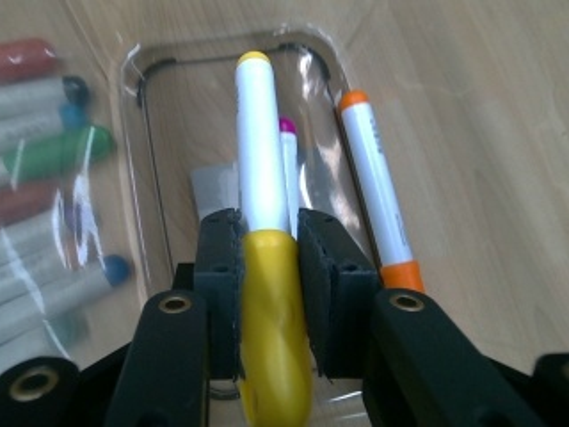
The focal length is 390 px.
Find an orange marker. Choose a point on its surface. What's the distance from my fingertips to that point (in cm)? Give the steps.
Where the fingertips would meet: pixel (264, 236), depth ≈ 11.2 cm
Orange marker: pixel (400, 271), depth ≈ 17.6 cm
Ahead = object depth - fingertip depth = 17.6 - 11.2 = 6.4 cm
Right of the fingertips ≈ 6.7 cm
Down from the fingertips ≈ 2.0 cm
Straight-line distance = √(ahead² + right² + down²) = √(6.4² + 6.7² + 2.0²) = 9.5 cm
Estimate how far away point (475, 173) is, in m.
0.207
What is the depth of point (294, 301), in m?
0.087
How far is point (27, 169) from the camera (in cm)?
17.6
